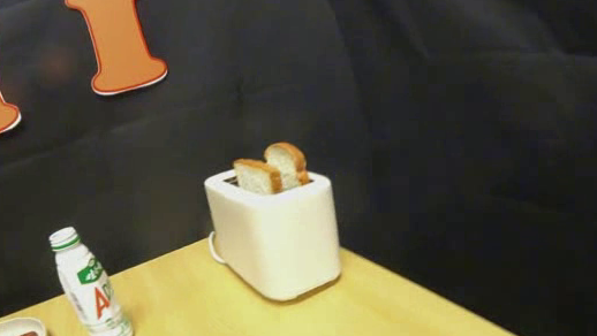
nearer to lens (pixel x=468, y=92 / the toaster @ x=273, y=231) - The toaster @ x=273, y=231.
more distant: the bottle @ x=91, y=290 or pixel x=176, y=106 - Pixel x=176, y=106.
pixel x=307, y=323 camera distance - 411 millimetres.
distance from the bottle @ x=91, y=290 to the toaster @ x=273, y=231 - 237 millimetres.
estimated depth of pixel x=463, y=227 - 768 millimetres.
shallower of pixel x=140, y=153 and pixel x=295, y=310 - Pixel x=295, y=310.
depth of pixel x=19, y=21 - 527 millimetres.
